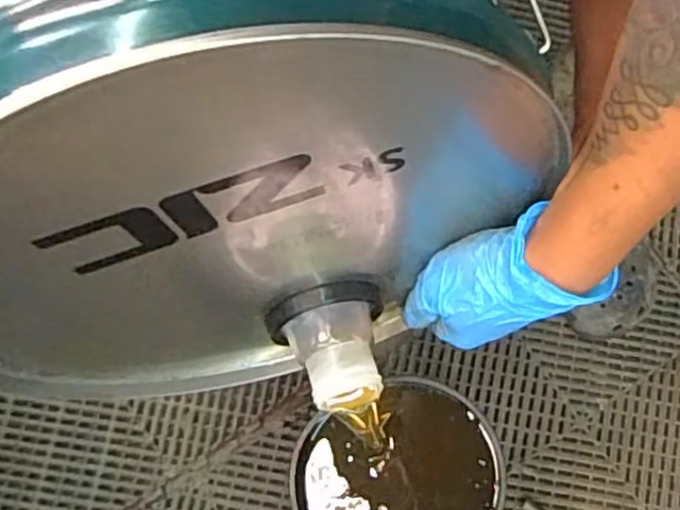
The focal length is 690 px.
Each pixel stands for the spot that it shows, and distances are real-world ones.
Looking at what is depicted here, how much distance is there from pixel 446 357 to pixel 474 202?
1.587 ft

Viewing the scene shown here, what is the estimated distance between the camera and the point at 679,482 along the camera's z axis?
2.368ft

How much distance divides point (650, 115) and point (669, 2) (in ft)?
0.13

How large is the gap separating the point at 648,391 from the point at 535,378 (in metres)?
0.14

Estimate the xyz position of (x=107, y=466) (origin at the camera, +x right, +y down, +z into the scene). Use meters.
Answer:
(-0.261, 0.250, 0.868)

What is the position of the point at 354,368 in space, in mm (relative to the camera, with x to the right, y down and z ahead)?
(10, 66, 397)

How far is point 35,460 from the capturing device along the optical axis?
88.6 centimetres

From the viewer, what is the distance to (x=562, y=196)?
1.043 ft

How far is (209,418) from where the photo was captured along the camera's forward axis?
0.86 meters

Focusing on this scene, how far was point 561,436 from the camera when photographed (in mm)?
765

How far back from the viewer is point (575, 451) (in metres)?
0.76

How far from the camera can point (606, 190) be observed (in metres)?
0.29

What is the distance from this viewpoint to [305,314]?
396 millimetres

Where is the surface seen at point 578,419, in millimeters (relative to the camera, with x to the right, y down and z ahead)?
(282, 195, 769)

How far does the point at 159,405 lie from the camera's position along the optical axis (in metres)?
0.88

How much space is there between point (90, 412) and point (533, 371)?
1.722 feet

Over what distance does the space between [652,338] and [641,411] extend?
93 millimetres
